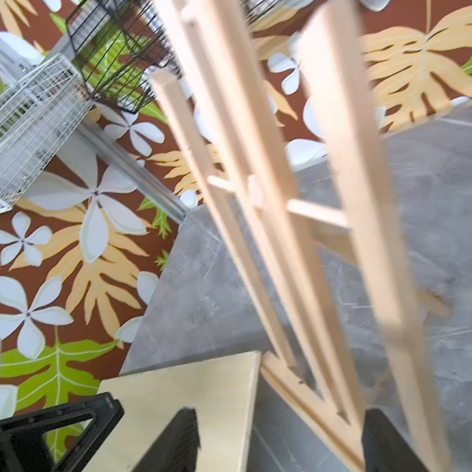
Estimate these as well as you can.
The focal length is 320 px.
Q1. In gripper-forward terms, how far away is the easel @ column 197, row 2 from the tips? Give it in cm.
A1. approximately 7.2 centimeters

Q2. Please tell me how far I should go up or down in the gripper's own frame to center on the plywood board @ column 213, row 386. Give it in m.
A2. 0.202 meters down

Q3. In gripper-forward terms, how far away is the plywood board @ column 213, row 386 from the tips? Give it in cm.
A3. approximately 18.8 centimeters

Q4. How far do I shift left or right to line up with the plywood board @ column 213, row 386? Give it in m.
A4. 0.076 meters to the left

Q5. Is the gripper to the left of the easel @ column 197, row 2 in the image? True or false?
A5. false

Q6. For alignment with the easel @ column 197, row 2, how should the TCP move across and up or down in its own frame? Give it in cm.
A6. 3.0 centimeters to the left / 10.9 centimeters up

